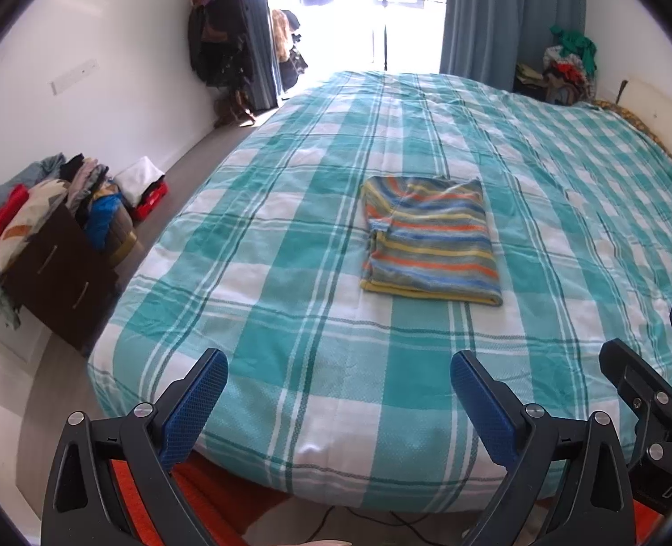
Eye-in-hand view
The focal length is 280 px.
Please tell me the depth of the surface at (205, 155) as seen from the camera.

172cm

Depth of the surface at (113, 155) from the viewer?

117cm

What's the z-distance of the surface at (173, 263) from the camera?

40cm

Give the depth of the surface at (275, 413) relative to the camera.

24cm

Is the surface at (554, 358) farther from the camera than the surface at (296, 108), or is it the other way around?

The surface at (296, 108)

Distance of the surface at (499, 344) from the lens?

27cm

